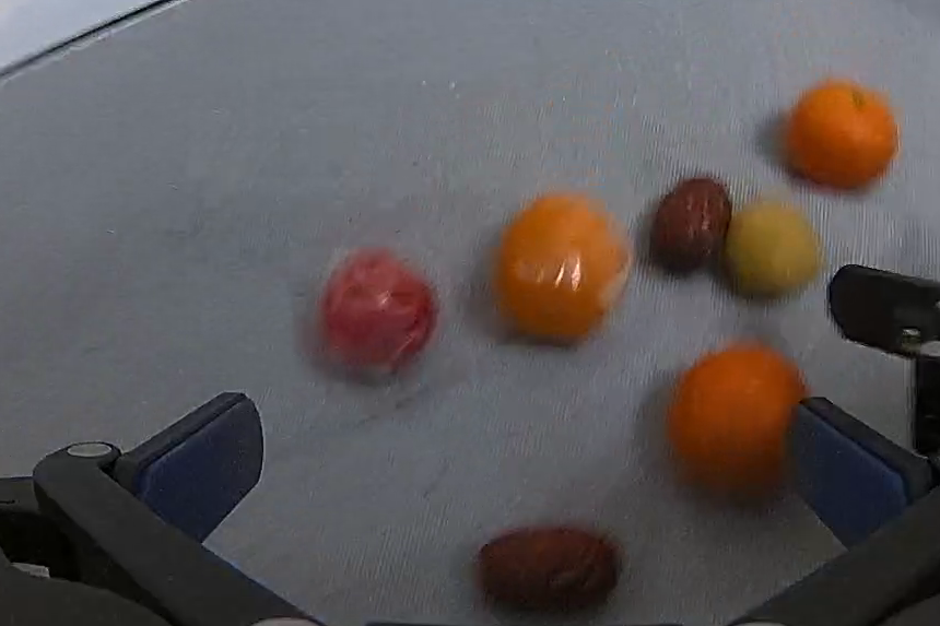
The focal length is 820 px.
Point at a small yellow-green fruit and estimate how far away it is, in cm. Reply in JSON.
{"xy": [768, 249], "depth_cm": 22.1}
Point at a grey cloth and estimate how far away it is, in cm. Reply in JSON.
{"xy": [106, 239], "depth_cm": 23.4}
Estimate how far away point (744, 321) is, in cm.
22.0
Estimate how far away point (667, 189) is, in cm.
24.7
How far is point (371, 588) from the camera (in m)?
0.175
